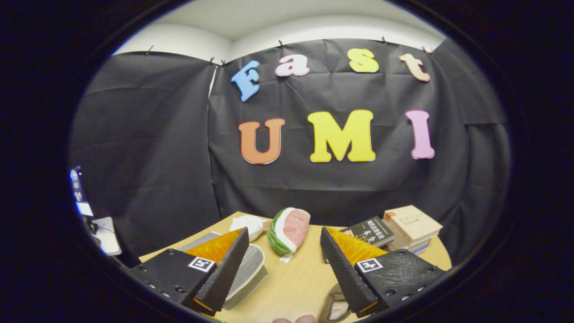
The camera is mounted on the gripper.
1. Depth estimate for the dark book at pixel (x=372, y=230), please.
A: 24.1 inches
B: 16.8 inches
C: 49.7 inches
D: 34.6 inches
B: 16.8 inches
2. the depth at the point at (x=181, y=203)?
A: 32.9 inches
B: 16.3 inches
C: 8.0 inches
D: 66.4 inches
A: 32.9 inches
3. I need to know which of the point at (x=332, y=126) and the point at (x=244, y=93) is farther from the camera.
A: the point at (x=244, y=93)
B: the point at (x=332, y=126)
A: the point at (x=244, y=93)
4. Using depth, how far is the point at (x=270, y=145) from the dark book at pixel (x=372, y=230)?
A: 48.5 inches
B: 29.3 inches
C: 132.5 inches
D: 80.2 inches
B: 29.3 inches
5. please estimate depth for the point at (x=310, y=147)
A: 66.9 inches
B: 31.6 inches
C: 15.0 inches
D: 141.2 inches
B: 31.6 inches
